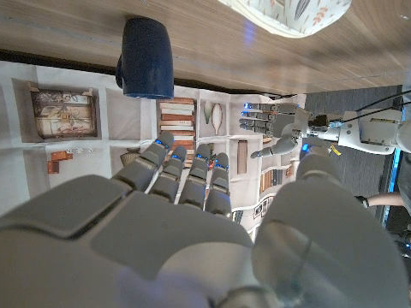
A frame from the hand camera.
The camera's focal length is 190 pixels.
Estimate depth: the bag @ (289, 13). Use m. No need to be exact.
0.17 metres.

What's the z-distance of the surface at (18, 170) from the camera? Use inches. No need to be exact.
21 inches.

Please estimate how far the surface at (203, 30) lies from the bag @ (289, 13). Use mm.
195 millimetres.

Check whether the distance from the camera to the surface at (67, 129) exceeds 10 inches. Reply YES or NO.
YES.

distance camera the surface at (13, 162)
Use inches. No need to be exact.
21 inches.

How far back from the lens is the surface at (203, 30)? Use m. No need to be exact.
0.33 metres.

